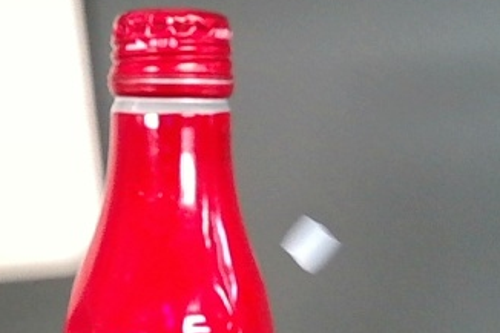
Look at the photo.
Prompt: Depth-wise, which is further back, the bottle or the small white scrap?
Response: small white scrap

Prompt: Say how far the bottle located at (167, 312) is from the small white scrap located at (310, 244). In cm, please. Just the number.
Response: 28.8

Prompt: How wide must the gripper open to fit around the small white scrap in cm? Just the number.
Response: 3.6

